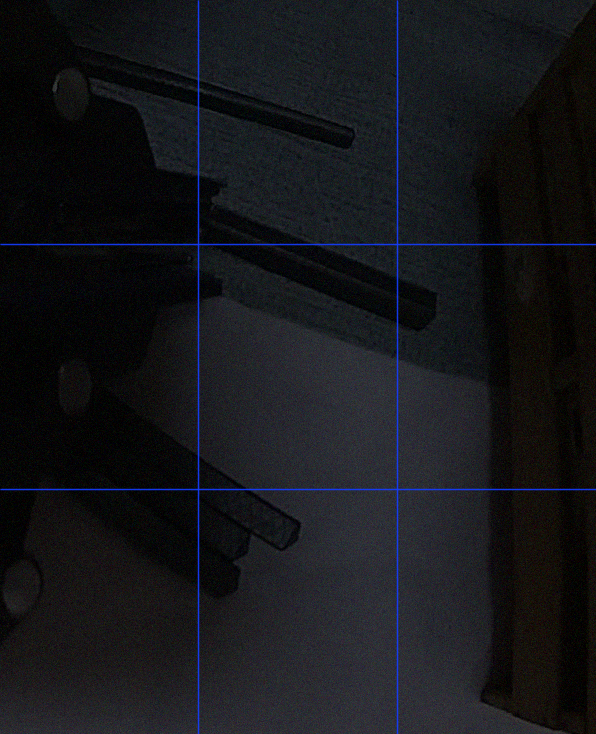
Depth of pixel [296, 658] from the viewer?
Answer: It's 11.3 centimetres away.
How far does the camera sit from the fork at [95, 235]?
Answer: Roughly 11.6 centimetres.
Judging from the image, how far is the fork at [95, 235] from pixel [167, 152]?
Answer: Looks like 2.9 centimetres.
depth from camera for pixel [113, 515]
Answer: It's 10.8 centimetres away.
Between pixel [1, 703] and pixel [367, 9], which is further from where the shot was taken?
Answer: pixel [367, 9]
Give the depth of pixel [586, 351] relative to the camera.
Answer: Depth: 10.2 centimetres.
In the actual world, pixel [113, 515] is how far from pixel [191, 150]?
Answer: About 7.6 centimetres.
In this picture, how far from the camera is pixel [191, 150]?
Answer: Pixel [191, 150] sits about 13.3 centimetres away.
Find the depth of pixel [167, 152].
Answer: I'd say 13.2 centimetres.
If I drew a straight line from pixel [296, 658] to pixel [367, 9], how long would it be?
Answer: I get 15.2 centimetres.
